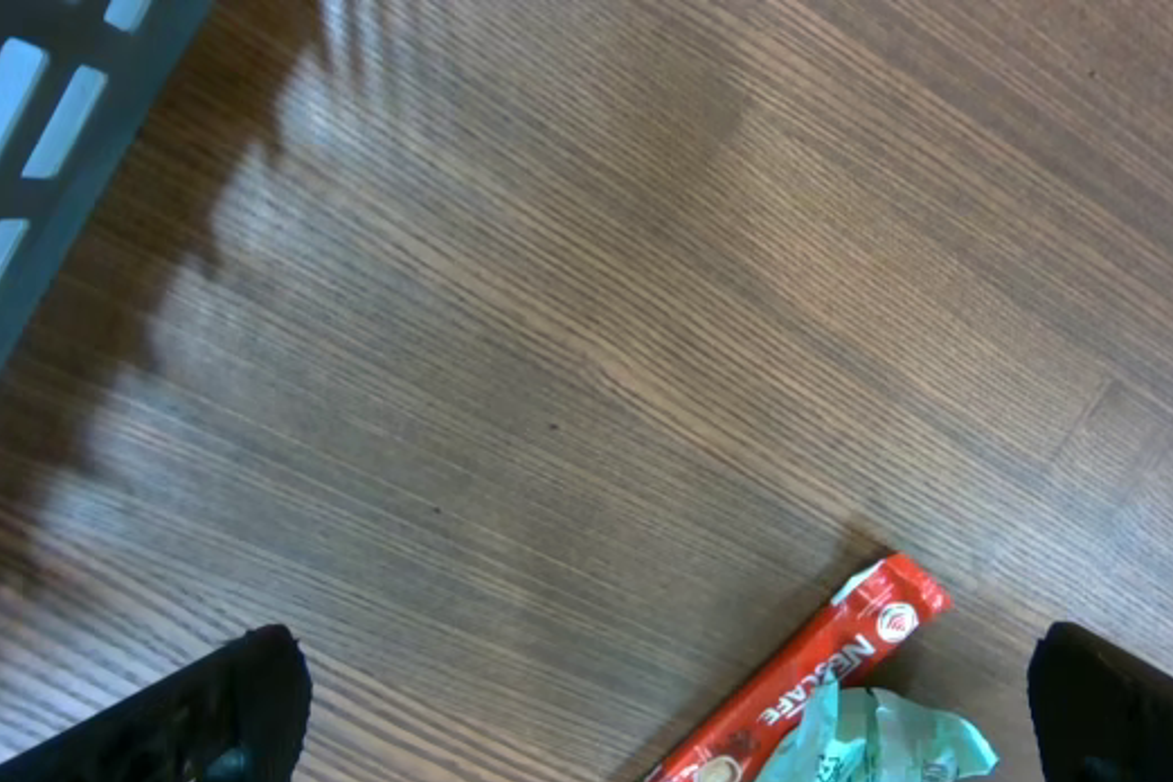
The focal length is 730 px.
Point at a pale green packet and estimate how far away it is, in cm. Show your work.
Location: (874, 756)
Opposite edges: (777, 748), (991, 748)
Apparent size = 991 - 777 = 214 px
Real size ≈ 7.1 cm
Depth = focal length × real size / apparent size = 730 × 7.1 / 214 = 24.2 cm
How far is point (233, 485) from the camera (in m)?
0.223
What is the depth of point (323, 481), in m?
0.227
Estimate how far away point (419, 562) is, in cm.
23.6
